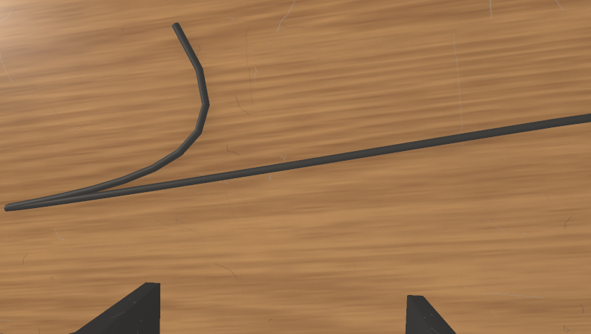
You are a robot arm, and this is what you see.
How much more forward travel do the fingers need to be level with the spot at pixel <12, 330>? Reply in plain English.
The forward distance from the fingertips along the gripper's pointing direction to the spot at pixel <12, 330> is 9.8cm.

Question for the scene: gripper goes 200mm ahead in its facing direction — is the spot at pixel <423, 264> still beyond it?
no

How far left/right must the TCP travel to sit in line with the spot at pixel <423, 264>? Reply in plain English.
The lateral move that lines the hand up with the spot at pixel <423, 264> is 7.6cm to the right.

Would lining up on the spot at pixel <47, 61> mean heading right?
no

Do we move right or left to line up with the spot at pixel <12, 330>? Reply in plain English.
The side of the gripper that the spot at pixel <12, 330> is on is the left.

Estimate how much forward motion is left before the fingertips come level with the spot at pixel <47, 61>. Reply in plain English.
Along the tool axis, the spot at pixel <47, 61> sits beyond the tool tip by 9.8cm.

